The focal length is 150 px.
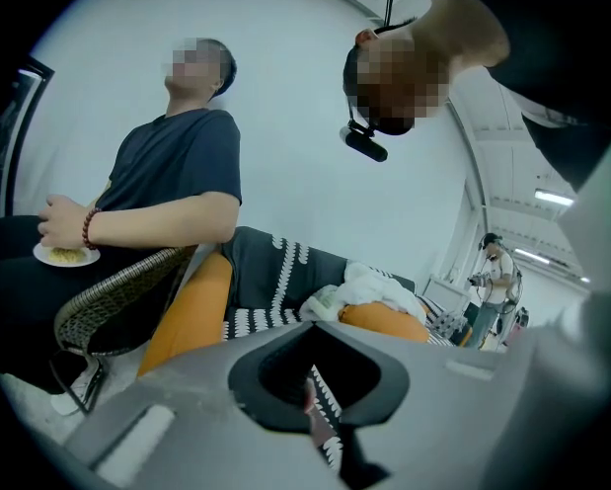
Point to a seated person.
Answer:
(176, 176)

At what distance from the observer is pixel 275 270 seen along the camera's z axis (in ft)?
1.960

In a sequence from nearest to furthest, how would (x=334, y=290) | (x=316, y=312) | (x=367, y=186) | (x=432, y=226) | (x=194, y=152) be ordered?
1. (x=194, y=152)
2. (x=316, y=312)
3. (x=334, y=290)
4. (x=367, y=186)
5. (x=432, y=226)

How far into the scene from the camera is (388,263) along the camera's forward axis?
0.973 meters

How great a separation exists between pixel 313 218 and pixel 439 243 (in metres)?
1.530

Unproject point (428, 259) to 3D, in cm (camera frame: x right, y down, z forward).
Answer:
(123.8, 14.1, 125.0)

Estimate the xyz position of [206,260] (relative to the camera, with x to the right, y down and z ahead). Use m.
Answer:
(-0.310, 0.047, 0.427)

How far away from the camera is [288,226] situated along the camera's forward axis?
0.659m

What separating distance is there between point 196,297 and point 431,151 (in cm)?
170.1

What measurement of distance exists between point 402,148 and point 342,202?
2.058 ft

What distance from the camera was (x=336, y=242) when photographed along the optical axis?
2.511 ft

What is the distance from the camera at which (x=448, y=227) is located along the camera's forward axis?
1.319m

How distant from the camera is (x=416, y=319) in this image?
0.578 meters

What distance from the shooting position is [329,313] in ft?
1.827

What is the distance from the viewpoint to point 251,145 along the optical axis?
1.730 feet

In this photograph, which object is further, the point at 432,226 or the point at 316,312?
the point at 432,226

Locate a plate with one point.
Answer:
(67,264)

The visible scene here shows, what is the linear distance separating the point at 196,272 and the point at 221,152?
29.3 cm

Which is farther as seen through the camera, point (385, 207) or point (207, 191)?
point (385, 207)
